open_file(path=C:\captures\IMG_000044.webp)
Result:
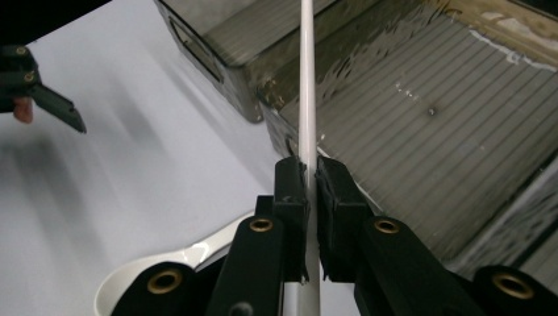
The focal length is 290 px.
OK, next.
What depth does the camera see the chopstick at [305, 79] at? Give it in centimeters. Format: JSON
{"result_cm": 13.6}
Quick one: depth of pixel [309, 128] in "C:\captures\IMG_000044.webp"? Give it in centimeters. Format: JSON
{"result_cm": 11.9}
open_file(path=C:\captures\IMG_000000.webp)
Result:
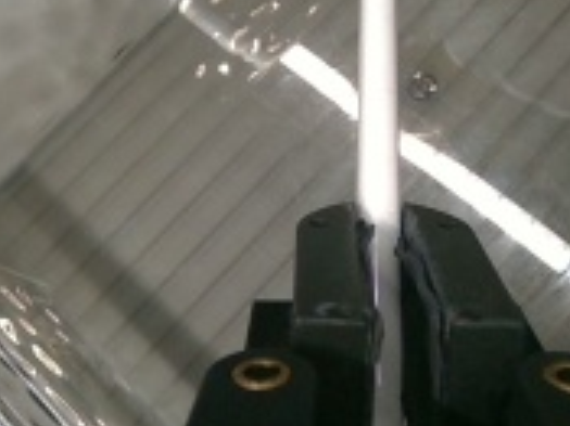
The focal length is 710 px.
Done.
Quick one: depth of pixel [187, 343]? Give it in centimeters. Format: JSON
{"result_cm": 18.7}
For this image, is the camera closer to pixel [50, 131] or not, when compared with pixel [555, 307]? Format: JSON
{"result": false}
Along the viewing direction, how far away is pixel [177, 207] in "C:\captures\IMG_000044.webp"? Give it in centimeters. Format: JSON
{"result_cm": 24.6}
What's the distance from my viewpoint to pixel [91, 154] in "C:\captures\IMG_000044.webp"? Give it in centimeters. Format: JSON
{"result_cm": 28.5}
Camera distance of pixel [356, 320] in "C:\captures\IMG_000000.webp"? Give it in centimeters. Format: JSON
{"result_cm": 7.5}
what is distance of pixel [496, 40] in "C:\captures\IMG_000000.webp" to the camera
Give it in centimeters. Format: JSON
{"result_cm": 19.6}
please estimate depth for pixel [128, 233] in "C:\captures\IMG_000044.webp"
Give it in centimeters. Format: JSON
{"result_cm": 24.1}
